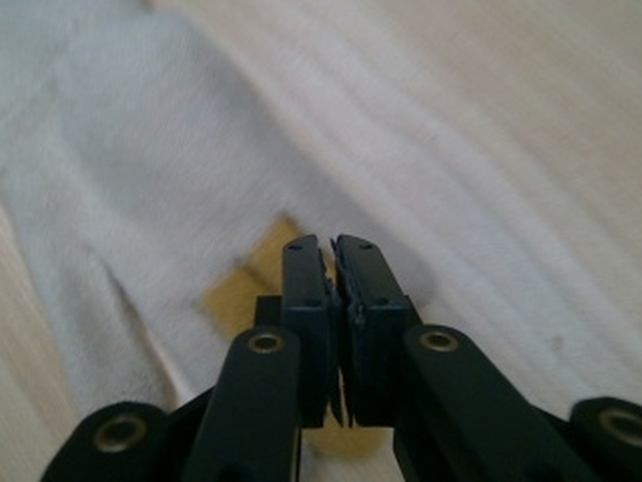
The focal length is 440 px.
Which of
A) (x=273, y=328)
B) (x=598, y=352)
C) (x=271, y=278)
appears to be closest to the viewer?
(x=273, y=328)

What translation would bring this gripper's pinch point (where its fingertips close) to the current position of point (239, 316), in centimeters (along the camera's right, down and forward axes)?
(-2.1, 1.3, -0.3)

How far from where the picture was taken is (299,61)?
156mm

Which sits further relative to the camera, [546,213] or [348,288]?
[546,213]

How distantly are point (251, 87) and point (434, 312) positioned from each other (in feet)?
0.32

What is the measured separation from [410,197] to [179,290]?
7.9cm

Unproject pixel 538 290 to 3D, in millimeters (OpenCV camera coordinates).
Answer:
(68, 15, 142)

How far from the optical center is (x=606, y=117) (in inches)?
6.09

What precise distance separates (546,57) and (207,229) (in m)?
0.13

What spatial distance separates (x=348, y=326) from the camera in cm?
8.0

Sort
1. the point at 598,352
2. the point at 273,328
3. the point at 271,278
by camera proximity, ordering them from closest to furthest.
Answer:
the point at 273,328
the point at 271,278
the point at 598,352

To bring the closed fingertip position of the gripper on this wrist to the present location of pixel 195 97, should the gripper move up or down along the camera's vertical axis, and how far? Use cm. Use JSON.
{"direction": "up", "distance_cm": 4.8}

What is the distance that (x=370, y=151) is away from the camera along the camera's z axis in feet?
0.49

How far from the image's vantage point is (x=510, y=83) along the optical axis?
6.16 inches

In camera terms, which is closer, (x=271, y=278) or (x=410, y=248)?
(x=271, y=278)

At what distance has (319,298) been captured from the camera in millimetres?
78

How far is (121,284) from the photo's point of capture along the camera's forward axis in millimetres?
132

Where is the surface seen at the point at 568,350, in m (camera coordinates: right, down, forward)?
(0.075, 0.033, 0.138)

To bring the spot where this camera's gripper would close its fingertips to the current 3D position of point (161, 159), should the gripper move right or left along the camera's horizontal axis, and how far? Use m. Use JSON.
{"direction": "left", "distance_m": 0.048}

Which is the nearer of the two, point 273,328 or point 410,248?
point 273,328

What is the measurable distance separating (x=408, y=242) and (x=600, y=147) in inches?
2.89

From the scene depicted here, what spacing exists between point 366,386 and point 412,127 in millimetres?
102

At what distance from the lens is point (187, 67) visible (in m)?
0.12

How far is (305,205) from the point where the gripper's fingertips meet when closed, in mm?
34

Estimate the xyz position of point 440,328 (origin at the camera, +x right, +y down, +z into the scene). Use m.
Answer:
(0.020, 0.015, 0.074)

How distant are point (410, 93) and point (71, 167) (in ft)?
0.38

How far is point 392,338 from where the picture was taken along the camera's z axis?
75 mm
